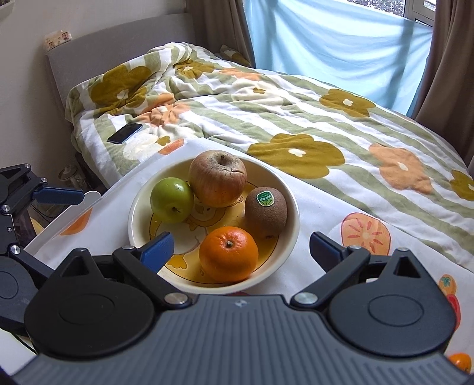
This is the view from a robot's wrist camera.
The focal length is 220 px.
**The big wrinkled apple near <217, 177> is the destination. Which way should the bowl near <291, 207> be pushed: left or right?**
left

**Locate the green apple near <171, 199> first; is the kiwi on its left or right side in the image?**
right

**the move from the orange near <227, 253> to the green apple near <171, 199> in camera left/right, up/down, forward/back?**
left 2.6 inches / up 1.8 inches / forward 1.8 inches

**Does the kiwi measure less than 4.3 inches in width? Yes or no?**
yes

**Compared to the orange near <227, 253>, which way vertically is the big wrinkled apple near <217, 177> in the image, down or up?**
up

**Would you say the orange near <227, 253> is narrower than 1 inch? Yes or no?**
no

